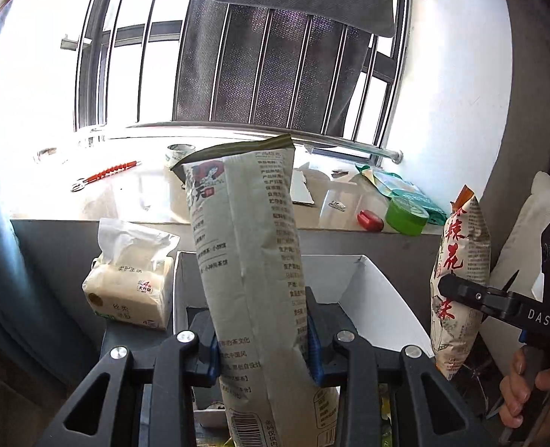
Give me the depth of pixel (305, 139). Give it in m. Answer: Along the camera's viewing axis, pixel (305, 139) is 0.751 m out.
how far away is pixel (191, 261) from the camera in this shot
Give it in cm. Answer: In camera coordinates, pixel (191, 261) has a depth of 30.5 cm.
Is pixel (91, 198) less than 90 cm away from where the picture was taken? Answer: Yes
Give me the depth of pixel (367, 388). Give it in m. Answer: Relative to the camera, pixel (367, 388) sits at a depth of 0.050 m.
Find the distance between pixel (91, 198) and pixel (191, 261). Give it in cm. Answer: The distance of pixel (91, 198) from pixel (191, 261) is about 28.0 cm.
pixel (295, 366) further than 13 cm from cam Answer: No
